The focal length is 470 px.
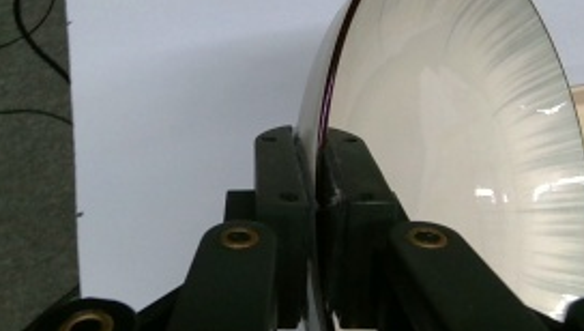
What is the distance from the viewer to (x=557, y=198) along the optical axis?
0.19m

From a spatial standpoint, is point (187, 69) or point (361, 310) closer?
point (361, 310)

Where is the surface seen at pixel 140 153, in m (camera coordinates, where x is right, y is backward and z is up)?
(-0.087, -0.263, 0.007)

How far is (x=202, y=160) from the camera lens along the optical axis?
0.26 metres

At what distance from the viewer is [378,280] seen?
0.08 m

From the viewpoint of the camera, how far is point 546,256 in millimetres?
188

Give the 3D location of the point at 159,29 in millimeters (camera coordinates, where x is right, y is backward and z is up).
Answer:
(-81, -284, 84)

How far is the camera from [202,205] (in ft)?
0.84

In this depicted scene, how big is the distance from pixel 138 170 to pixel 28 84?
85.0cm

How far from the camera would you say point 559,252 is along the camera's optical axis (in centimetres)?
18.8

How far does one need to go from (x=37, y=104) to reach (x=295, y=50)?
33.29 inches

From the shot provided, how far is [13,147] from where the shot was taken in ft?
3.00

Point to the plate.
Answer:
[451, 114]

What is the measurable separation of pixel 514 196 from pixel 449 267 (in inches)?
5.48

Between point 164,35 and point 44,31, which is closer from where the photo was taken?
point 164,35

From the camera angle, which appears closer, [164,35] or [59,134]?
[164,35]

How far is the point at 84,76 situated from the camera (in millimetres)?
274

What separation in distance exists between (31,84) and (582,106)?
3.257 ft
